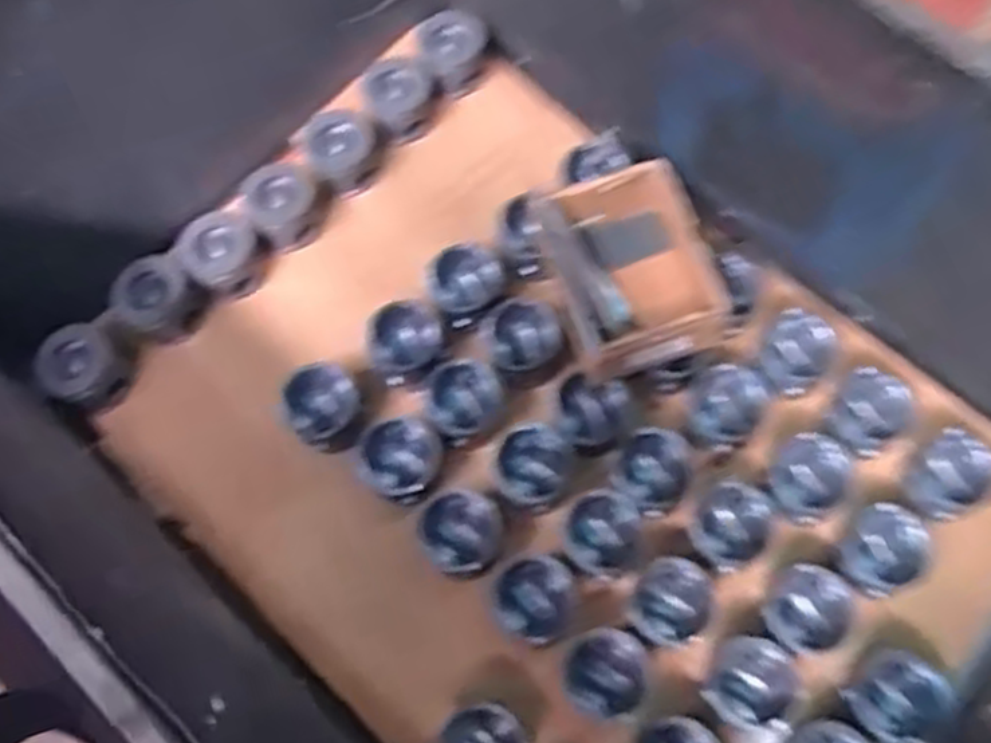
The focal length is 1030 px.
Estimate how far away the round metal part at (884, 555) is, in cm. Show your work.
Endpoints: (912, 512), (860, 590)
True size: about 9.9 cm
Size in the image = sqrt((912 - 860)^2 + (590 - 512)^2) = 94 px
Distance from the camera = focal length * true size / size in the image = 1030 * 9.9 / 94 = 108.5 cm
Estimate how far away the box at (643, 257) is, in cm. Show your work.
Endpoints: (600, 175), (666, 365)
True size: about 22.9 cm
Size in the image = sqrt((666 - 600)^2 + (365 - 175)^2) = 201 px
Distance from the camera = focal length * true size / size in the image = 1030 * 22.9 / 201 = 117.3 cm
